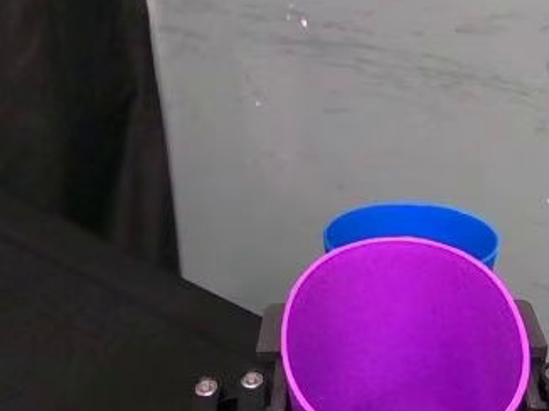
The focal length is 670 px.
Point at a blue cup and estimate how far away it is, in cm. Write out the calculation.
Location: (396, 219)
Edges: (330, 223), (497, 238)
Span in the image = √((497 - 330)² + (238 - 223)²) = 168 px
Real span ≈ 6.3 cm
Depth = focal length · real span / span in the image = 670 · 6.3 / 168 = 25.1 cm
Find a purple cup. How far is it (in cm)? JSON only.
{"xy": [405, 337], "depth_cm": 16.9}
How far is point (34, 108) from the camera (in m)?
0.87
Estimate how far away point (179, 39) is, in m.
0.97
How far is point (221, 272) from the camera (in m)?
1.02
